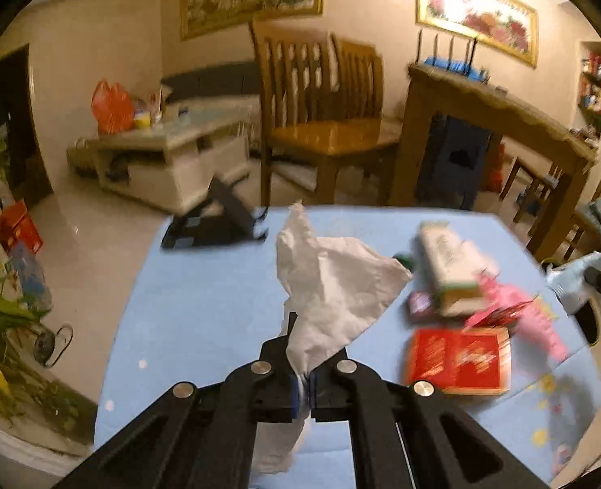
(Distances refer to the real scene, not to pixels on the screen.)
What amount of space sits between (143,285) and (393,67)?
2.377 m

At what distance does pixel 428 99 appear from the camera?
2.097ft

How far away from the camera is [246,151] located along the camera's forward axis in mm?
1453

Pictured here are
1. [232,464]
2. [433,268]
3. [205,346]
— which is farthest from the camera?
[433,268]

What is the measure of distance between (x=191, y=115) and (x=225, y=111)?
20.6 cm

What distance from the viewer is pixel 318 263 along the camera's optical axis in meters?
0.087

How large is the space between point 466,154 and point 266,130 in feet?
3.880

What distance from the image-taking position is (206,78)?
2.167 m

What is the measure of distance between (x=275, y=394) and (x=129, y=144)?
57.41 inches

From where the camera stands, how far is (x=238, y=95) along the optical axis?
2130 millimetres

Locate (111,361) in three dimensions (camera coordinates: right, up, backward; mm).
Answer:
(-191, -114, -175)

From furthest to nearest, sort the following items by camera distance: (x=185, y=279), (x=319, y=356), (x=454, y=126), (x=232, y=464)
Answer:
(x=454, y=126) → (x=185, y=279) → (x=319, y=356) → (x=232, y=464)

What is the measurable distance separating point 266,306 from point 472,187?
1554 mm

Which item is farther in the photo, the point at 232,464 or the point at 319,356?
the point at 319,356

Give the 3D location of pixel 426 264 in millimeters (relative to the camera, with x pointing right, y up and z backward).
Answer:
(164, -24, -294)

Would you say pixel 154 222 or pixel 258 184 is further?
pixel 258 184

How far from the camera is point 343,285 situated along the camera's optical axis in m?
0.084

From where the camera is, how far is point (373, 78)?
48.08 inches

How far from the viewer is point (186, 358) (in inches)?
7.57

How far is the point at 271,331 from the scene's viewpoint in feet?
0.723

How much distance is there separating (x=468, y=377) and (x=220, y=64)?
2.967 meters

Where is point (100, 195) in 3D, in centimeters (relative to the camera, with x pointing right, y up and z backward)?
(-157.8, 41.7, -147.0)

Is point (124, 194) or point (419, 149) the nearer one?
point (419, 149)
